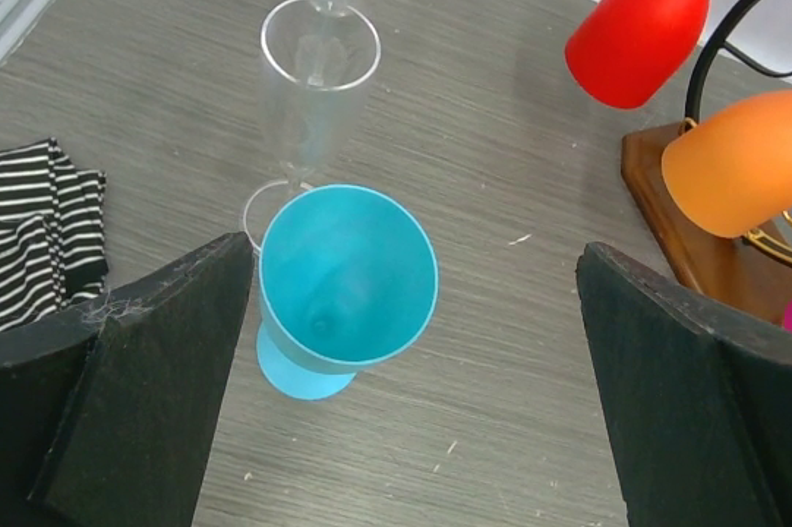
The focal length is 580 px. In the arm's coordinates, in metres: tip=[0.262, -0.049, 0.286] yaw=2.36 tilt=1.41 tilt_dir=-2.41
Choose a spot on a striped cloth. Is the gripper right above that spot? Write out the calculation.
Striped cloth: pixel (43, 239)
Going straight down, the gripper lands at: (328, 364)
Offset right in the image ~ -0.172 m
Offset up in the image ~ 0.087 m
Image right, in the arm's axes = (cos(yaw), sin(yaw)) = (cos(2.36), sin(2.36)) = (-0.710, 0.704)
Image up, in the arm's axes = (-sin(yaw), cos(yaw)) = (-0.704, -0.710)
Move = offset right * image right + offset up * image up = -0.172 * (-0.710, 0.704) + 0.087 * (-0.704, -0.710) = (0.061, -0.183) m
Goal = tip + move = (0.262, -0.049) + (0.061, -0.183) = (0.323, -0.232) m
Distance to move = sqrt(0.061**2 + (-0.183)**2) = 0.193 m
Lined up (within 0.02 m)? 0.193 >= 0.02, so no
